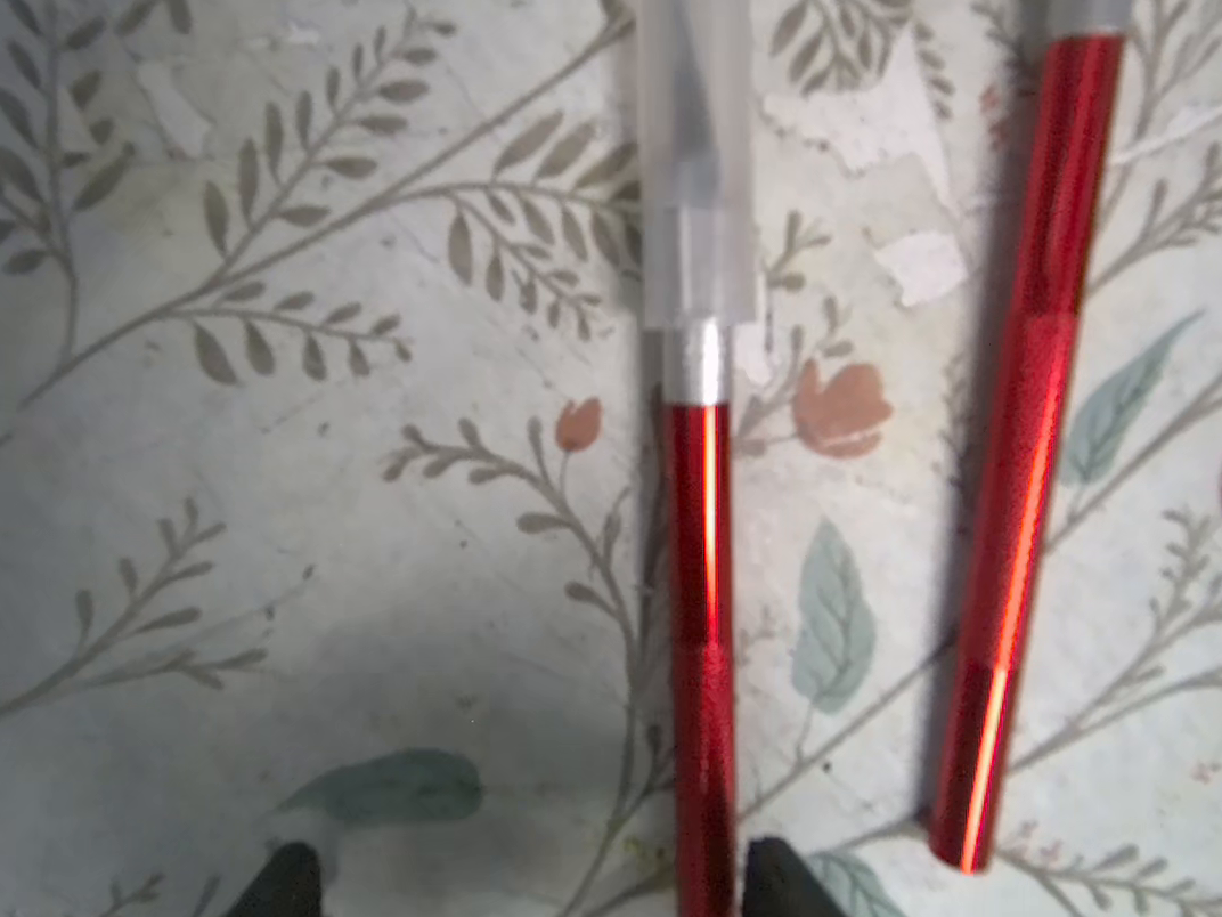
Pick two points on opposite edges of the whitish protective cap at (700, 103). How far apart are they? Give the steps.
Real size ~ 1.3 cm
Opposite edges: (639, 105), (751, 103)
Size in pixels = sqrt((751 - 639)**2 + (105 - 103)**2) = 112 px
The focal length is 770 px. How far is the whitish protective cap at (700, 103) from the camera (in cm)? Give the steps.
Distance = focal length * real size / size in pixels = 770 * 1.3 / 112 = 8.9 cm
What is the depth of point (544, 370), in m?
0.093
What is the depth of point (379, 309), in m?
0.091
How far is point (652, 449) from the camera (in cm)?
9.5
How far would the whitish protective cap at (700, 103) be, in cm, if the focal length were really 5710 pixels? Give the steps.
Distance = focal length * real size / size in pixels = 5710 * 1.3 / 112 = 66.3 cm
